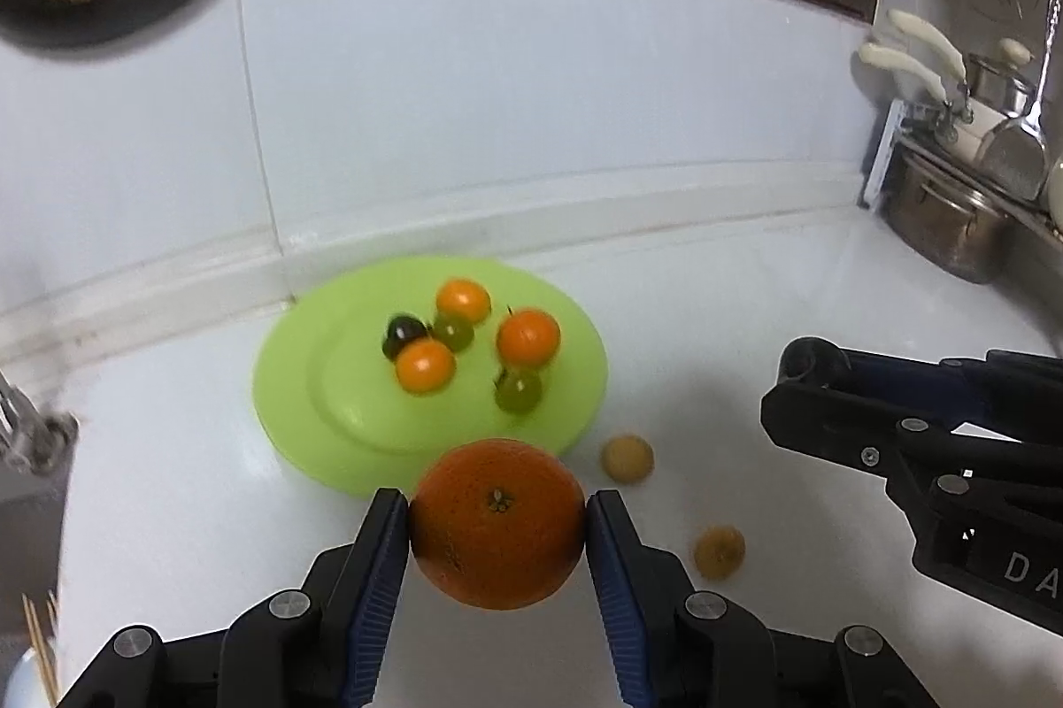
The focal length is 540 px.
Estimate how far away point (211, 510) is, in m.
0.264
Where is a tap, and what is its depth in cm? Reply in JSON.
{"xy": [33, 442], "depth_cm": 27.3}
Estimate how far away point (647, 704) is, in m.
0.064
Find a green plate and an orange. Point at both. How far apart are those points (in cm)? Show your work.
Green plate: pixel (333, 405), depth ≈ 31.6 cm
Orange: pixel (495, 513), depth ≈ 10.5 cm
Gap in the image plane ≈ 9.8 cm
Depth gap = 31.6 - 10.5 = 21.1 cm
Distance = sqrt(gap in the image plane^2 + depth gap^2) = sqrt(9.8^2 + 21.1^2) = 23.3 cm
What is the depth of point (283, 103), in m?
0.314
